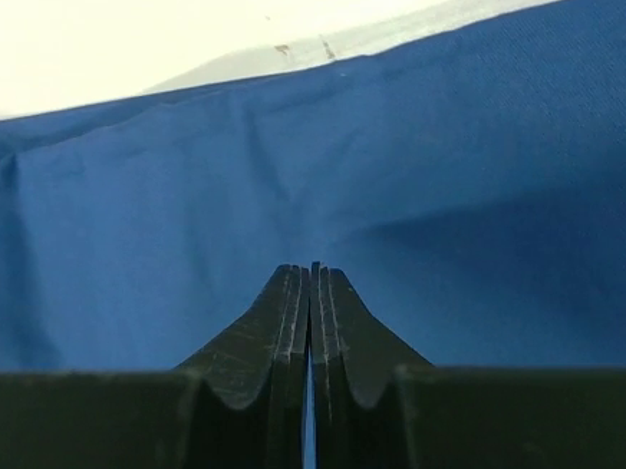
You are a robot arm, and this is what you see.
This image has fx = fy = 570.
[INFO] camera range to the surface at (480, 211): 0.157 meters.
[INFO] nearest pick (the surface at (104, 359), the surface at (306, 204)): The surface at (306, 204).
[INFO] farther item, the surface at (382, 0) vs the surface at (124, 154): The surface at (124, 154).
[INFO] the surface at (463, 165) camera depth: 0.156 meters.
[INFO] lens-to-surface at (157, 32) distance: 0.195 meters.
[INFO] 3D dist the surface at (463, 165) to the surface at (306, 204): 0.052 meters.
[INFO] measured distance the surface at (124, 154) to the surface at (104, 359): 0.088 meters.
